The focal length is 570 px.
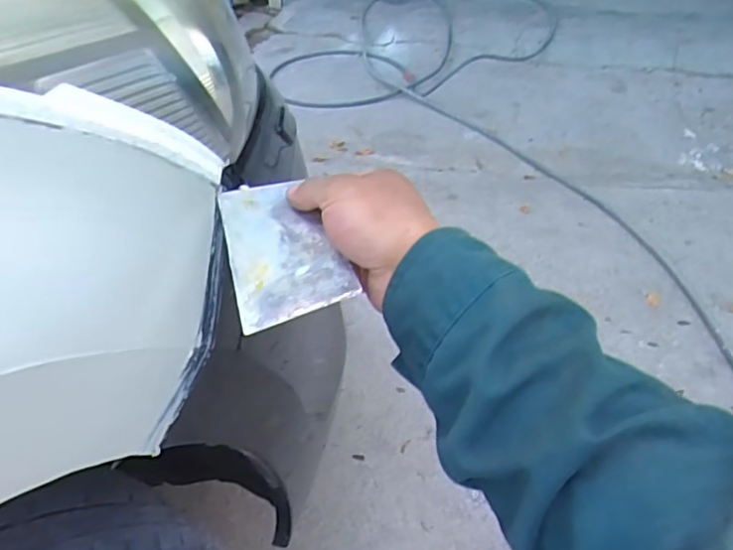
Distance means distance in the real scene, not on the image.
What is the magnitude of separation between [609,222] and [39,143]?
1421 mm

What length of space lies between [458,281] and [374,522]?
0.72 meters

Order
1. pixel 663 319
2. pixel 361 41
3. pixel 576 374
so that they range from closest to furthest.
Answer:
pixel 576 374 → pixel 663 319 → pixel 361 41

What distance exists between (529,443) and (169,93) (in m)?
0.32

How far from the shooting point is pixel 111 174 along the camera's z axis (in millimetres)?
348

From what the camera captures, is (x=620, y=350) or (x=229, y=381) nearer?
(x=229, y=381)

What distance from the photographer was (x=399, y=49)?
2.46 metres

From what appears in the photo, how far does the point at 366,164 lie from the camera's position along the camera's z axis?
5.895 feet

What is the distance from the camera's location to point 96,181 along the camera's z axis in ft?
1.11

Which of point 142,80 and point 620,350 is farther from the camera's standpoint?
point 620,350

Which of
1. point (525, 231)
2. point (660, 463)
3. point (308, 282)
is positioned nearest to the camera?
point (660, 463)

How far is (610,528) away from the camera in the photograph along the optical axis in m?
0.24

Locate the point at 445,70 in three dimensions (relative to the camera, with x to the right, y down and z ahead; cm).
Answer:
(31.2, -80.6, 226.0)

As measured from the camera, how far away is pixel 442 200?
61.37 inches

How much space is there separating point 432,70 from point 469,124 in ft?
1.49

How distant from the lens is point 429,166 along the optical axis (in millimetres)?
1735

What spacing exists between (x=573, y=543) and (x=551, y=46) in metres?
2.40

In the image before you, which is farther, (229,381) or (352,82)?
(352,82)

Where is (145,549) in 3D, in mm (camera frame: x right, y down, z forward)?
(-150, 186, 389)

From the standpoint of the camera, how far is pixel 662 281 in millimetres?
1270

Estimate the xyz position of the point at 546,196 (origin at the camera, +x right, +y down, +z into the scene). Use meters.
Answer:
(0.500, -0.219, 1.588)

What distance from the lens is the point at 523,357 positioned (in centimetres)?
28.0

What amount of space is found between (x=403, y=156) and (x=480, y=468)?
1.58m
